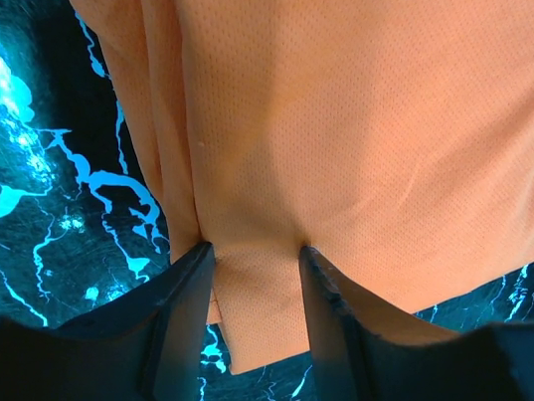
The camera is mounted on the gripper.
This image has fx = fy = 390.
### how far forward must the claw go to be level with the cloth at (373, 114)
23 mm

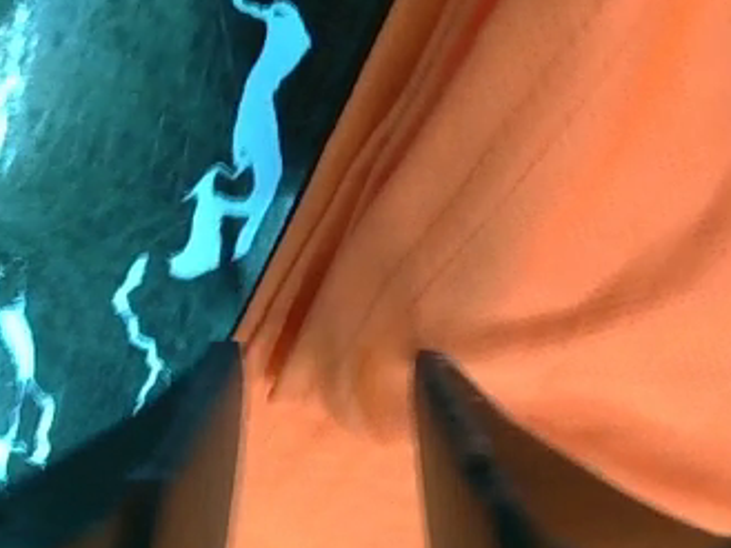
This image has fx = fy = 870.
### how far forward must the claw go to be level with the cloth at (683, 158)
20 mm

